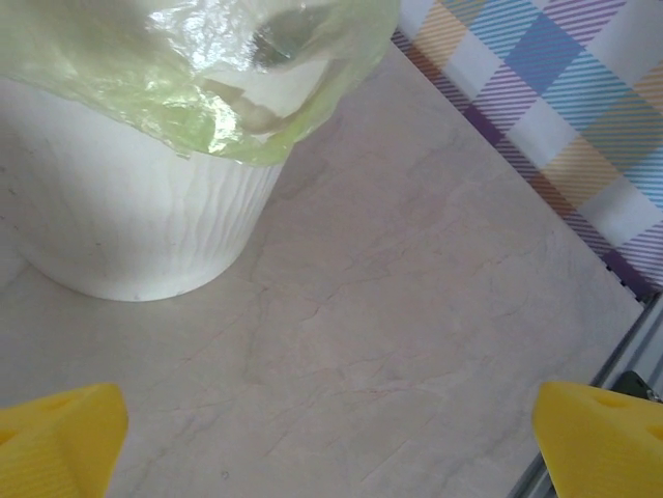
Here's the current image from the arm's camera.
<question>How much more distant than the surface at <218, 66> is the surface at <200, 395> in cm?</question>
<answer>approximately 18.8 centimeters</answer>
<question>Measured from the camera, is the yellow-green liner @ <207, 94> farther than the surface at <268, 368>?</question>
<answer>nope</answer>
<question>Distance from the yellow-green liner @ <207, 94> to the surface at <41, 371> in cm?</question>
<answer>approximately 26.7 centimeters</answer>
<question>What's the z-distance of the surface at <401, 222> from the camera in cm?</question>
<answer>approximately 50.5 centimeters</answer>
<question>Please tell me the depth of the surface at <126, 482> as seen from the camera. In cm, please.</question>
<answer>approximately 28.0 centimeters</answer>
<question>Along the viewing direction, how far away is the surface at <41, 371> in cm?</question>
<answer>approximately 29.7 centimeters</answer>
<question>From where this photo was taken, how far away is the surface at <378, 263> in cm?</question>
<answer>approximately 45.8 centimeters</answer>
<question>How far apart, point to point, are the surface at <126, 482> and the surface at <378, 263> in cm?</question>
<answer>approximately 30.4 centimeters</answer>
